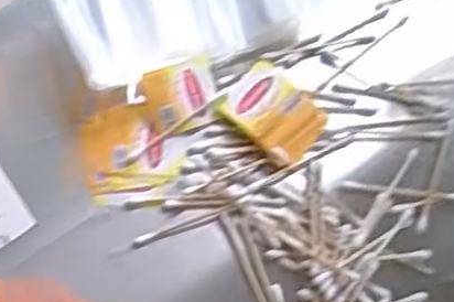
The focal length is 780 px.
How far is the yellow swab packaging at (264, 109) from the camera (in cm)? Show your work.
Edge pixels: (236, 81), (311, 149)
Real size ≈ 6.0 cm
Size in the image = √((311 − 236)² + (149 − 81)²) = 101 px
Distance = focal length × real size / size in the image = 780 × 6.0 / 101 = 46.3 cm
